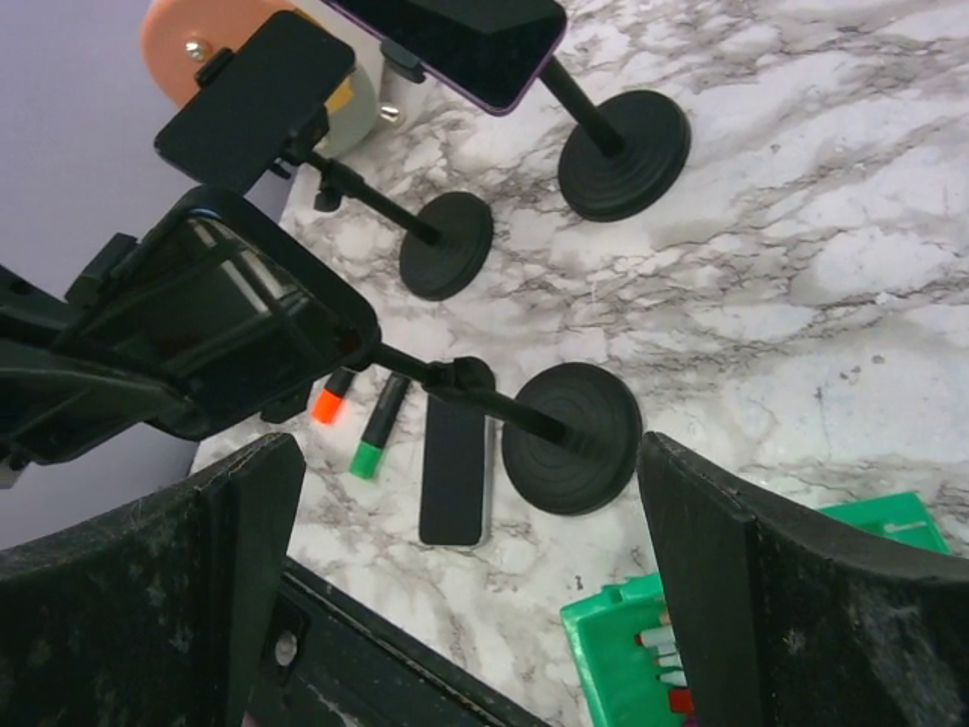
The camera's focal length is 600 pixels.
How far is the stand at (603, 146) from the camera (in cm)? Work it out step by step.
Real size: about 10.6 cm
Opposite edges: (580, 215), (621, 94)
Apparent size = sqrt((621 - 580)^2 + (215 - 94)^2) = 128 px
Depth = focal length * real size / apparent size = 600 * 10.6 / 128 = 49.7 cm
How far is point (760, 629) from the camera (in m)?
0.081
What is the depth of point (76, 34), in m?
0.672
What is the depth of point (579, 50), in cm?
55.6
